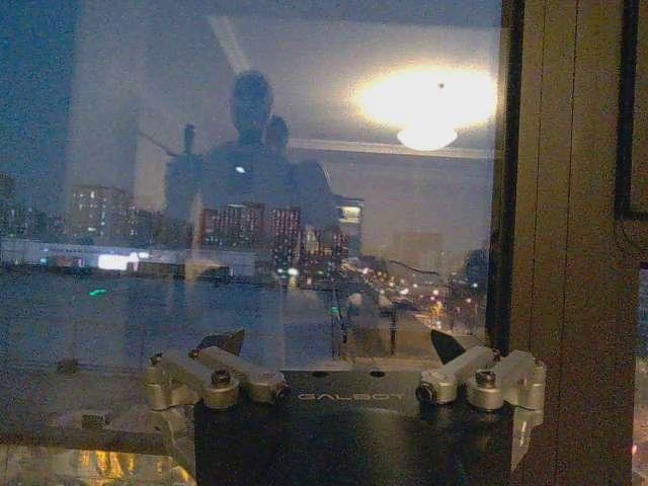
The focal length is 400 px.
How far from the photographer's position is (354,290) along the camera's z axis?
339mm

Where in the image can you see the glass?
(305, 203)

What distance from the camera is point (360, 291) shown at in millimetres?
341

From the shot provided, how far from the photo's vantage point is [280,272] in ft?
1.125
